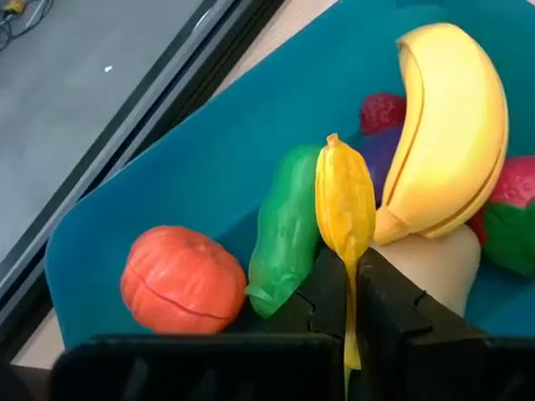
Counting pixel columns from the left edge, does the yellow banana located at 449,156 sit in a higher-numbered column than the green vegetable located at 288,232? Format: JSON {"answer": "yes"}
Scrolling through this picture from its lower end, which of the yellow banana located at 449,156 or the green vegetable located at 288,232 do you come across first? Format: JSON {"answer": "the green vegetable"}
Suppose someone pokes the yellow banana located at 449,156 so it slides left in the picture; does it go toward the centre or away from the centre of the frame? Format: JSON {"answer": "toward the centre"}
